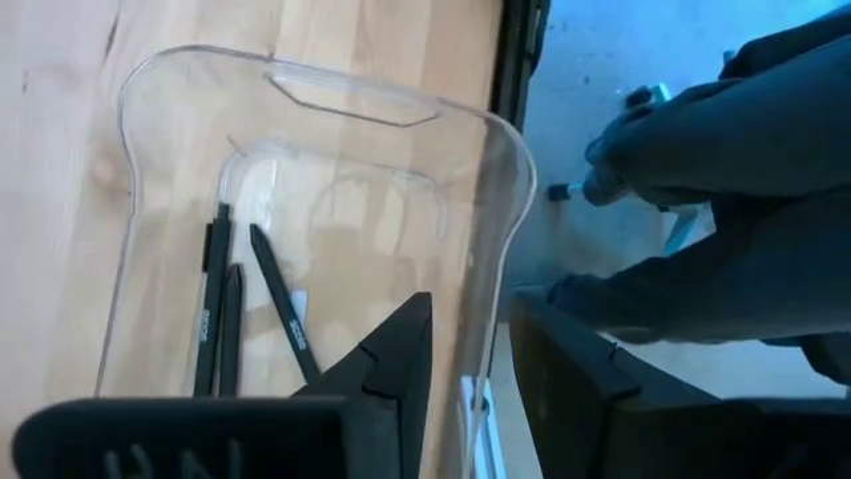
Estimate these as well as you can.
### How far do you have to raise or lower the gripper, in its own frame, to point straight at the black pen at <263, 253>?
Down: 0.040 m.

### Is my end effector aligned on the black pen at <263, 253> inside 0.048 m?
Nope.

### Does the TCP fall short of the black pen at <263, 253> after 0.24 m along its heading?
Nope.

